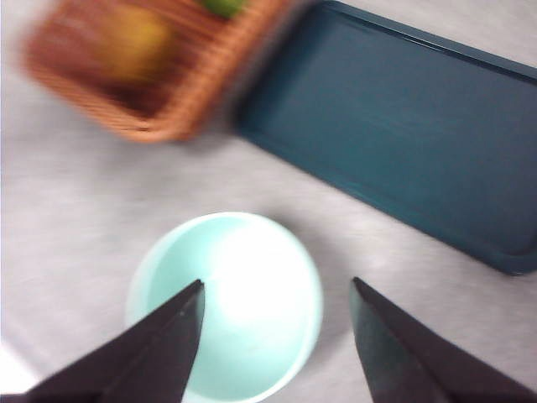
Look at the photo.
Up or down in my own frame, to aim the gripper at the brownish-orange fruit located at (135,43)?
up
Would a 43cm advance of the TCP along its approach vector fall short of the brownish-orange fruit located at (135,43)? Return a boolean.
false
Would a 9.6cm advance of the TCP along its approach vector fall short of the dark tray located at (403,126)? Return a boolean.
true
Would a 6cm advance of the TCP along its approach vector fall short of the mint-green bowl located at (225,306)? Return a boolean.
true
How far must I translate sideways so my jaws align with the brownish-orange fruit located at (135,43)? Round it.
left by 5in
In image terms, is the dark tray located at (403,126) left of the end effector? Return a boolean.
false
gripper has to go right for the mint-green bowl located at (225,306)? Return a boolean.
false
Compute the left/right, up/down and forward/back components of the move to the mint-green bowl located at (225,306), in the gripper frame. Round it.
left by 2in, down by 4in, forward by 5in
